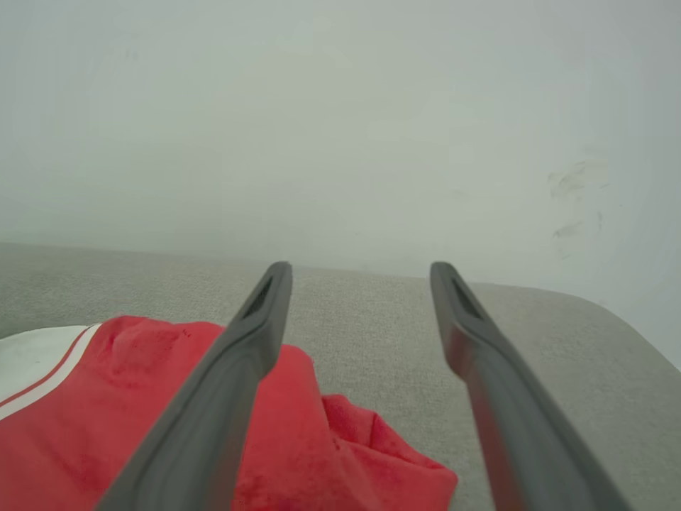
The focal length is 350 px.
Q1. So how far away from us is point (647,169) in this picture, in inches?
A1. 21.3 inches

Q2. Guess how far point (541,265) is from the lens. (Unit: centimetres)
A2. 63.1 centimetres

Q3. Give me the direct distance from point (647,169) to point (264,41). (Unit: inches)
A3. 25.9 inches

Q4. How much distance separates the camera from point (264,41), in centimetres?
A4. 51.6 centimetres

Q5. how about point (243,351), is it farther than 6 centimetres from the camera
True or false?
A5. true

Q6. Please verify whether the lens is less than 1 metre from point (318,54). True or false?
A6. true

